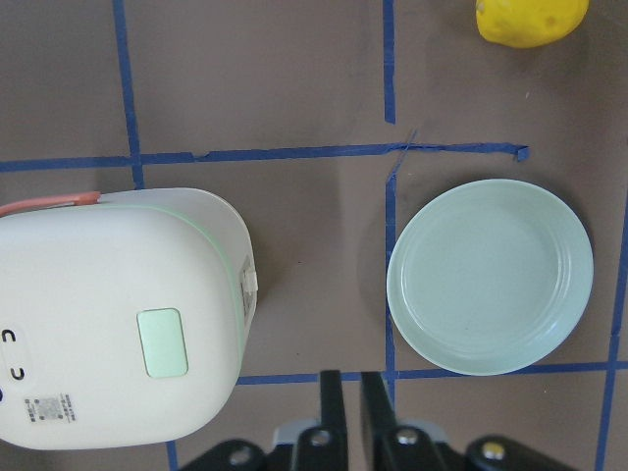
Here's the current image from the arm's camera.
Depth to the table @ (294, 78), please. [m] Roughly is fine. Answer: 0.42m
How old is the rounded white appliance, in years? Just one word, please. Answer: Unknown
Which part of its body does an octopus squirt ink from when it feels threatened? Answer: Its siphon, also called the funnel
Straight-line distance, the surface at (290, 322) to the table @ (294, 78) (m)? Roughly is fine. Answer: 0.24m
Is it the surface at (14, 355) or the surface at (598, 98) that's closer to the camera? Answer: the surface at (14, 355)
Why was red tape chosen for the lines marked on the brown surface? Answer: The tape on the surface is actually blue, not red, and the photo doesn't show why it was chosen.
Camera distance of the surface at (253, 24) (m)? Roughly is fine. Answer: 0.41m
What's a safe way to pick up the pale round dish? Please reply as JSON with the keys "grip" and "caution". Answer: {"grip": "hold it by the rim and keep it level", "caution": "lift it gently, as it could chip or break if dropped"}
